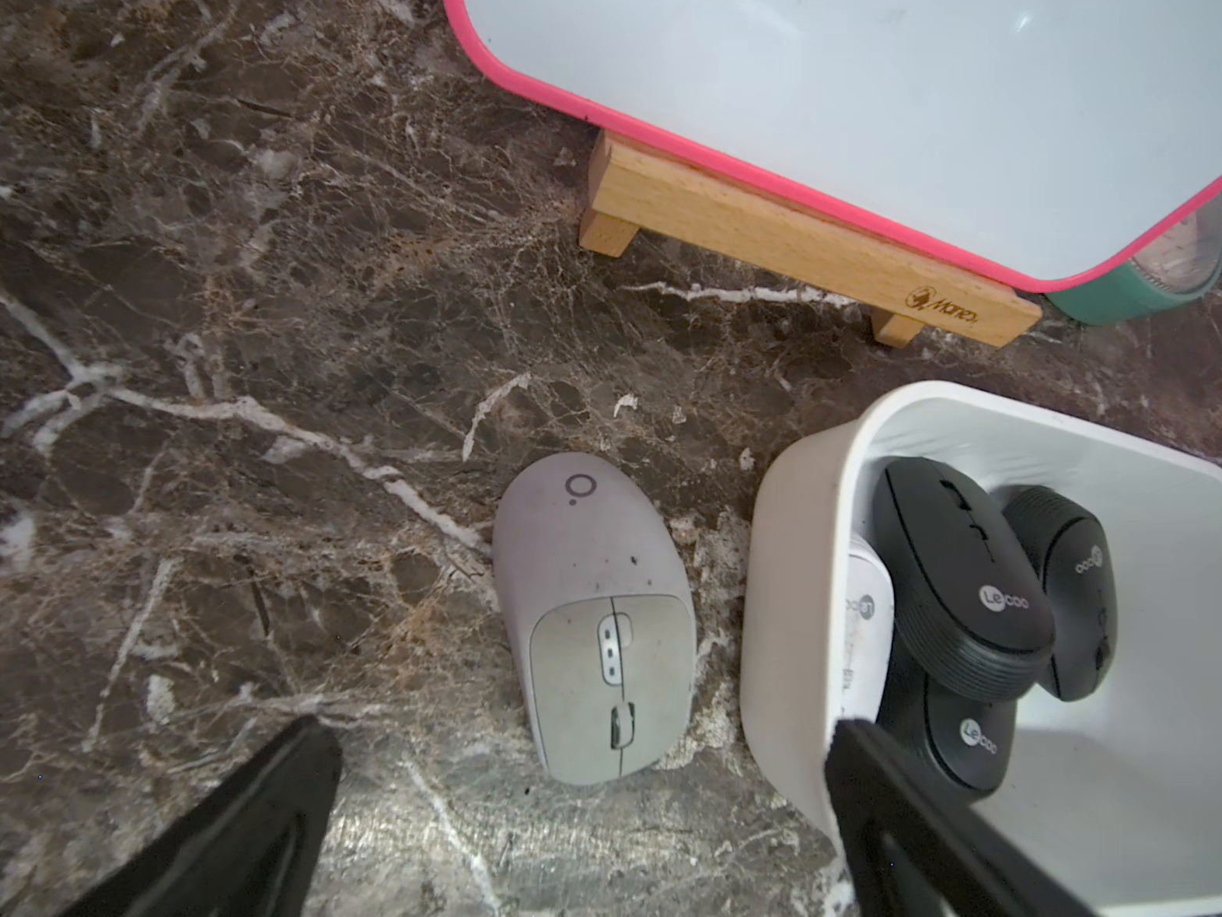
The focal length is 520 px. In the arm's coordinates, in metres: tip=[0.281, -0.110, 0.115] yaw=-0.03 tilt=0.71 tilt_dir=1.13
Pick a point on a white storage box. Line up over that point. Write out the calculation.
White storage box: at (1145, 795)
Where the gripper would land: (491, 646)
Offset right in the image ≈ 0.310 m
Offset up in the image ≈ -0.077 m
Image right, in the arm's axes = (cos(yaw), sin(yaw)) = (cos(-0.03), sin(-0.03)) = (1.000, -0.030)
Image up, in the arm's axes = (-sin(yaw), cos(yaw)) = (0.030, 1.000)
Move = offset right * image right + offset up * image up = 0.310 * (1.000, -0.030) + (-0.077) * (0.030, 1.000) = (0.308, -0.086) m
Target = tip + move = (0.281, -0.110) + (0.308, -0.086) = (0.589, -0.196) m
Distance to move = sqrt(0.308^2 + (-0.086)^2) = 0.320 m
Lined up before the move (within 0.02 m)? 0.320 >= 0.02, so no
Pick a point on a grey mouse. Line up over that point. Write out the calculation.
Grey mouse: at (591, 575)
Where the gripper would land: (491, 646)
Offset right in the image ≈ 0.024 m
Offset up in the image ≈ 0.025 m
Image right, in the arm's axes = (cos(yaw), sin(yaw)) = (cos(-0.03), sin(-0.03)) = (1.000, -0.030)
Image up, in the arm's axes = (-sin(yaw), cos(yaw)) = (0.030, 1.000)
Move = offset right * image right + offset up * image up = 0.024 * (1.000, -0.030) + 0.025 * (0.030, 1.000) = (0.025, 0.024) m
Target = tip + move = (0.281, -0.110) + (0.025, 0.024) = (0.306, -0.086) m
Distance to move = sqrt(0.025^2 + 0.024^2) = 0.035 m
Lined up before the move (within 0.02 m)? 0.035 >= 0.02, so no
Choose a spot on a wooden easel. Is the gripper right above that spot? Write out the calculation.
Wooden easel: at (647, 189)
Where the gripper would land: (491, 646)
Offset right in the image ≈ 0.035 m
Offset up in the image ≈ 0.138 m
Image right, in the arm's axes = (cos(yaw), sin(yaw)) = (cos(-0.03), sin(-0.03)) = (1.000, -0.030)
Image up, in the arm's axes = (-sin(yaw), cos(yaw)) = (0.030, 1.000)
Move = offset right * image right + offset up * image up = 0.035 * (1.000, -0.030) + 0.138 * (0.030, 1.000) = (0.039, 0.137) m
Target = tip + move = (0.281, -0.110) + (0.039, 0.137) = (0.320, 0.027) m
Distance to move = sqrt(0.039^2 + 0.137^2) = 0.142 m
Lined up (within 0.02 m)? 0.142 >= 0.02, so no
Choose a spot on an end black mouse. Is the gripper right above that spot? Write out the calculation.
End black mouse: at (953, 730)
Where the gripper would land: (491, 646)
Offset right in the image ≈ 0.180 m
Offset up in the image ≈ -0.036 m
Image right, in the arm's axes = (cos(yaw), sin(yaw)) = (cos(-0.03), sin(-0.03)) = (1.000, -0.030)
Image up, in the arm's axes = (-sin(yaw), cos(yaw)) = (0.030, 1.000)
Move = offset right * image right + offset up * image up = 0.180 * (1.000, -0.030) + (-0.036) * (0.030, 1.000) = (0.179, -0.041) m
Target = tip + move = (0.281, -0.110) + (0.179, -0.041) = (0.460, -0.151) m
Distance to move = sqrt(0.179^2 + (-0.041)^2) = 0.184 m
Lined up (within 0.02 m)? 0.184 >= 0.02, so no
